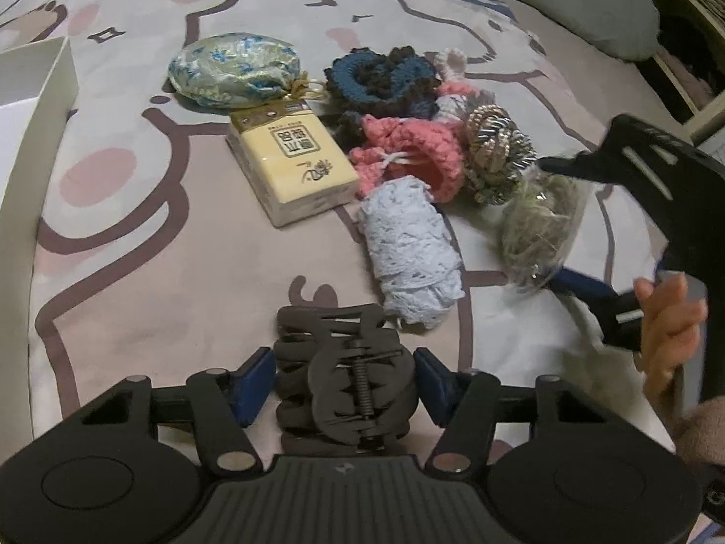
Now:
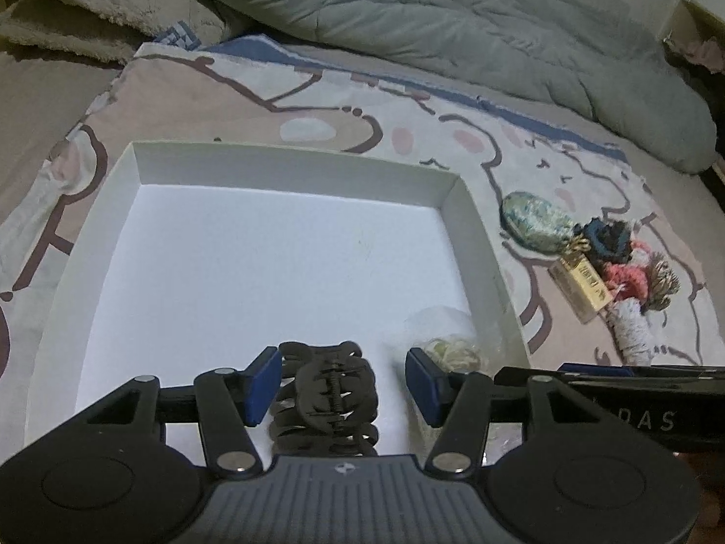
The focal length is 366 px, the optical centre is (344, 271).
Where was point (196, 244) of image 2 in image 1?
out of view
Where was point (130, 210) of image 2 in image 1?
out of view
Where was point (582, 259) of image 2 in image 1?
[295, 111]
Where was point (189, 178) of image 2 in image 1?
out of view
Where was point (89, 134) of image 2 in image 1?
out of view
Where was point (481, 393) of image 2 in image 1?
on the gripper
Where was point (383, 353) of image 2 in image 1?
out of view
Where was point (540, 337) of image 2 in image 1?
[138, 259]
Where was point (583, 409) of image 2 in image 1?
on the gripper
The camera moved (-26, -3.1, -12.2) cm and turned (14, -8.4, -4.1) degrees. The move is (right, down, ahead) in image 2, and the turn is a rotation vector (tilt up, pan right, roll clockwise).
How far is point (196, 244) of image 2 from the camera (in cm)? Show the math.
Same point in image 1: out of view, so can't triangulate
Depth: about 28.0 cm
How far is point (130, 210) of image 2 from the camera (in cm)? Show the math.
Same point in image 1: out of view, so can't triangulate
Depth: about 28.4 cm
